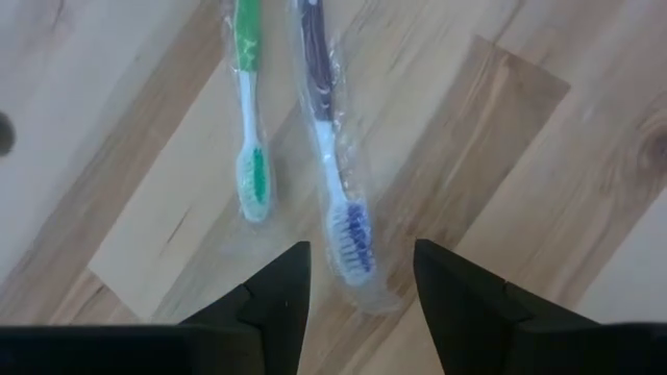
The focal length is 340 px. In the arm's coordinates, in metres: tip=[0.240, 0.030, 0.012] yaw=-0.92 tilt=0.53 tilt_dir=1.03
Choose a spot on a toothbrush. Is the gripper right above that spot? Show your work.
Toothbrush: at (348, 222)
Where the gripper would land: (371, 248)
Offset right in the image ≈ -0.007 m
Offset up in the image ≈ 0.009 m
Image right, in the arm's axes = (cos(yaw), sin(yaw)) = (cos(-0.92), sin(-0.92)) = (0.606, -0.796)
Image up, in the arm's axes = (-sin(yaw), cos(yaw)) = (0.796, 0.606)
Move = offset right × image right + offset up × image up = -0.007 × (0.606, -0.796) + 0.009 × (0.796, 0.606) = (0.003, 0.011) m
New position = tip + move = (0.240, 0.030) + (0.003, 0.011) = (0.243, 0.041) m
Length of the move = √(0.003² + 0.011²) = 0.011 m
Lined up (within 0.02 m)? 0.011 < 0.02, so yes
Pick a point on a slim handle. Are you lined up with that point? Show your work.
Slim handle: at (318, 79)
Where the gripper would land: (371, 248)
Offset right in the image ≈ -0.021 m
Offset up in the image ≈ 0.069 m
Image right, in the arm's axes = (cos(yaw), sin(yaw)) = (cos(-0.92), sin(-0.92)) = (0.606, -0.796)
Image up, in the arm's axes = (-sin(yaw), cos(yaw)) = (0.796, 0.606)
Move = offset right × image right + offset up × image up = -0.021 × (0.606, -0.796) + 0.069 × (0.796, 0.606) = (0.042, 0.059) m
New position = tip + move = (0.240, 0.030) + (0.042, 0.059) = (0.282, 0.089) m
Length of the move = √(0.042² + 0.059²) = 0.072 m
Lined up (within 0.02 m)? 0.072 ≥ 0.02, so no
